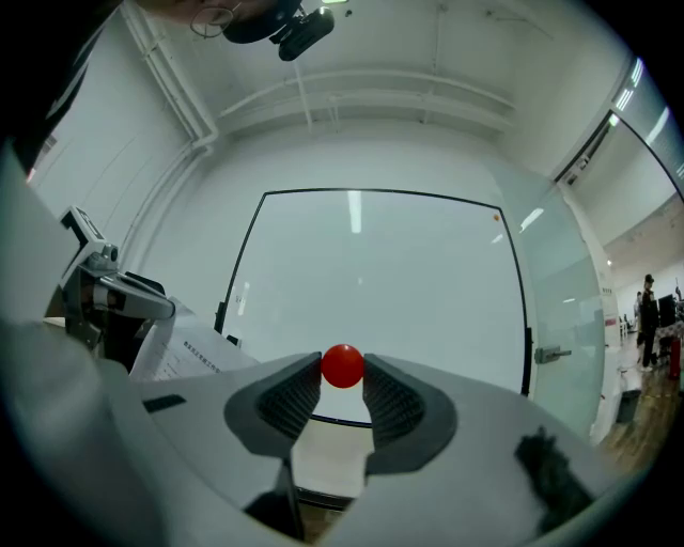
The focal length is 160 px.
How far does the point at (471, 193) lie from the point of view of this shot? 99.8 cm
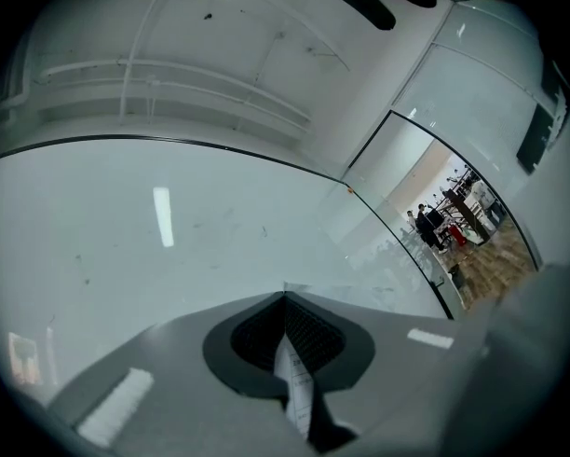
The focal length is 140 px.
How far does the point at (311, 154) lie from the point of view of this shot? 205.6 cm
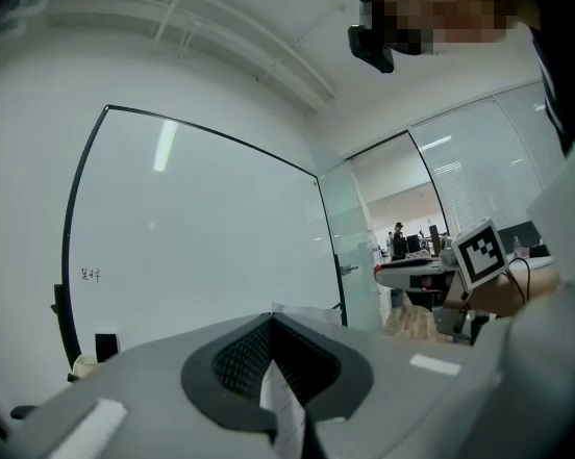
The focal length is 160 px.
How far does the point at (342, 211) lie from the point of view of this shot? 132.6 cm
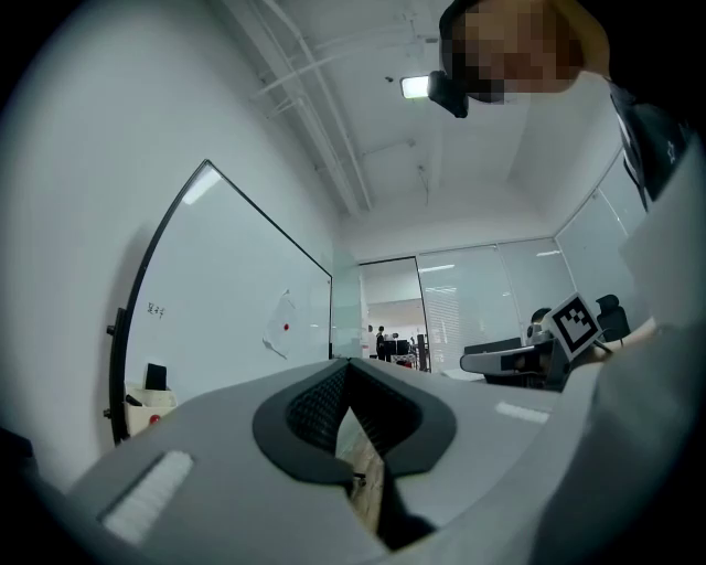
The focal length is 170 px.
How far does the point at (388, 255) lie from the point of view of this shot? 260.3 cm
